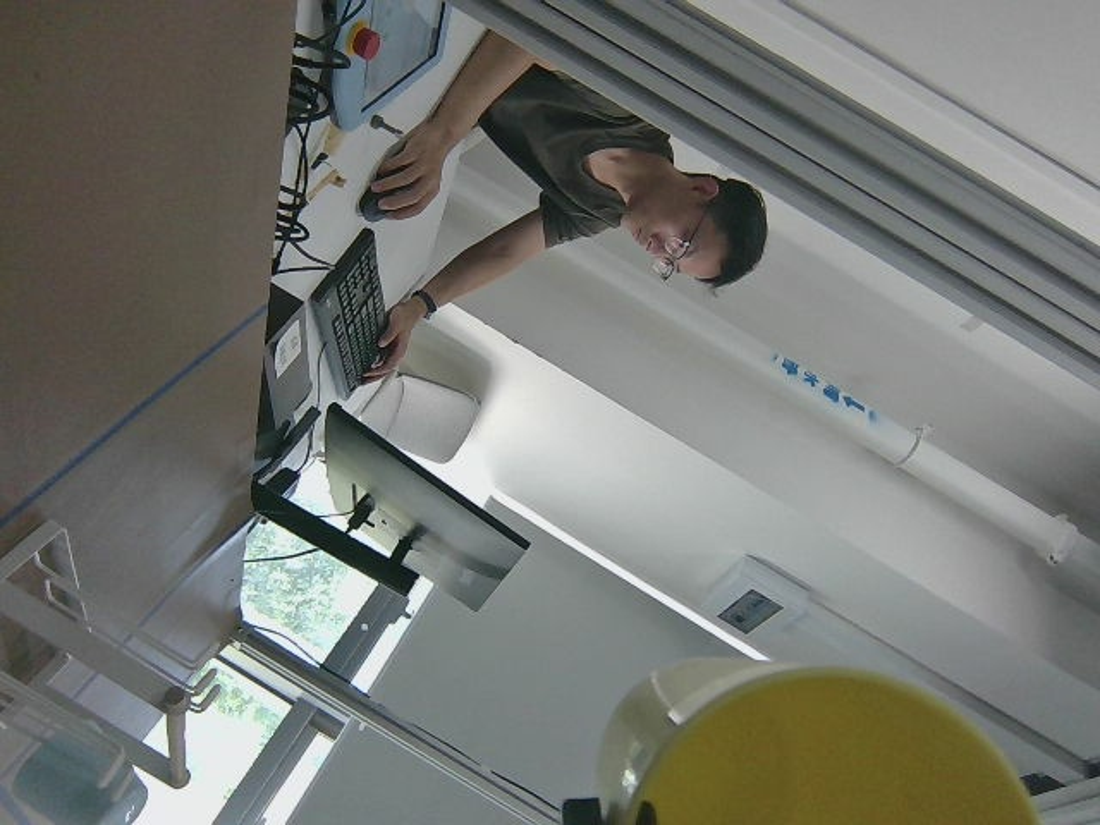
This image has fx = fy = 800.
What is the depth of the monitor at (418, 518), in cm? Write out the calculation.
Real size ≈ 31.2 cm
Edge pixels: (325, 452), (501, 578)
Apparent size = √((501 - 325)² + (578 - 452)²) = 216 px
Depth = focal length · real size / apparent size = 800 · 31.2 / 216 = 115.6 cm
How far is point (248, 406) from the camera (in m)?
0.87
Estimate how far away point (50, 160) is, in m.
0.43
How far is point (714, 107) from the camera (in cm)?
45.3
